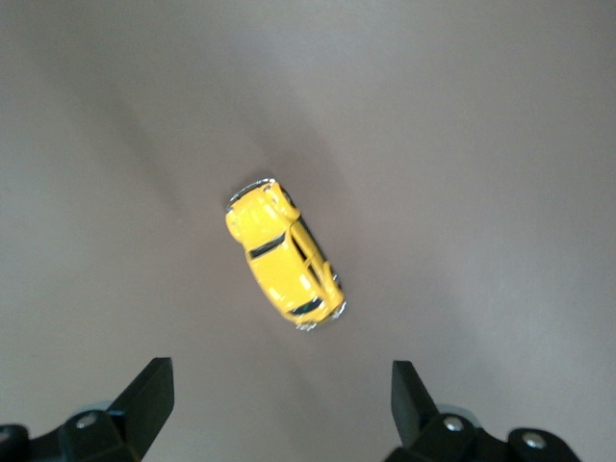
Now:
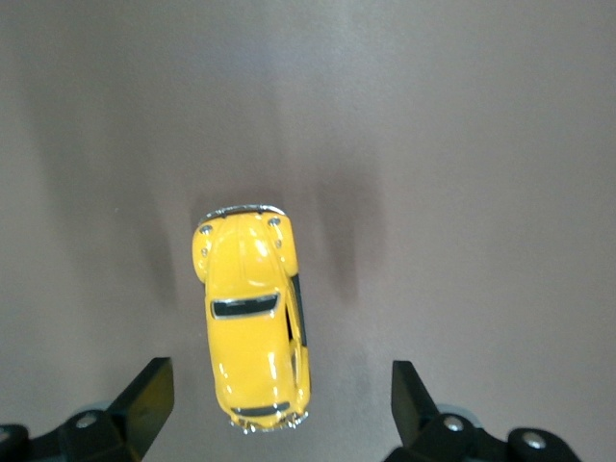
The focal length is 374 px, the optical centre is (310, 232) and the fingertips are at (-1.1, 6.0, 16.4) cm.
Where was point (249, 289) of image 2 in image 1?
[267, 236]
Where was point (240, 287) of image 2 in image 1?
[261, 237]
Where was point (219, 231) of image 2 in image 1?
[238, 207]
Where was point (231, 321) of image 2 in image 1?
[261, 258]
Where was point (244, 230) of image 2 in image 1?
[253, 201]
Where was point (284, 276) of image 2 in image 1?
[286, 220]
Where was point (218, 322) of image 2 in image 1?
[255, 262]
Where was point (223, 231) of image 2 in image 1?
[241, 206]
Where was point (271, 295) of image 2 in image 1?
[281, 234]
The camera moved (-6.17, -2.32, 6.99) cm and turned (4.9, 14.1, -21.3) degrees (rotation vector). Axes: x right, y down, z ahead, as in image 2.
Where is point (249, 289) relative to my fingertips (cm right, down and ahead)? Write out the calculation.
Same point in image 1: (267, 236)
Lens distortion: small
Without the rotation = (267, 236) rotated by (-4.9, -14.1, 21.3) degrees = (166, 234)
Parallax in x = 166 - 249 = -83 px
Pixels from centre = 166 - 310 = -144 px
Depth = (focal length · move right - pixels from centre · move ahead) / parallax = (374 · (-6.17) - (-144) · 6.99) / (-83) = (-2307.58 - (-1006.56)) / (-83) = -1301.02 / (-83) = 15.7 cm
Right of the camera = (x - centre x) · depth / focal length = (249 - 310) · 15.7 / 374 = -2.6 cm
Down from the camera = (y - centre y) · depth / focal length = (289 - 232) · 15.7 / 374 = 2.4 cm
Offset = (right, down, depth) - fingertips = (-2.6, 2.4, 15.7) - (-1.1, 6.0, 16.4) = (-1.5, -3.6, -0.7) cm
Is that point where the fingertips would close? no
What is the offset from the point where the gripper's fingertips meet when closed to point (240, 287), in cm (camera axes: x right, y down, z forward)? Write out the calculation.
Same point in image 1: (261, 237)
Lens distortion: small
Without the rotation = (261, 237) rotated by (-4.9, -14.1, 21.3) degrees = (160, 233)
Parallax in x = 160 - 240 = -80 px
Pixels from centre = 160 - 310 = -150 px
Depth = (focal length · move right - pixels from centre · move ahead) / parallax = (374 · (-6.17) - (-150) · 6.99) / (-80) = (-2307.58 - (-1048.5)) / (-80) = -1259.08 / (-80) = 15.7 cm
Right of the camera = (x - centre x) · depth / focal length = (240 - 310) · 15.7 / 374 = -2.9 cm
Down from the camera = (y - centre y) · depth / focal length = (287 - 232) · 15.7 / 374 = 2.3 cm
Offset = (right, down, depth) - fingertips = (-2.9, 2.3, 15.7) - (-1.1, 6.0, 16.4) = (-1.8, -3.7, -0.7) cm
Is that point where the fingertips would close? no
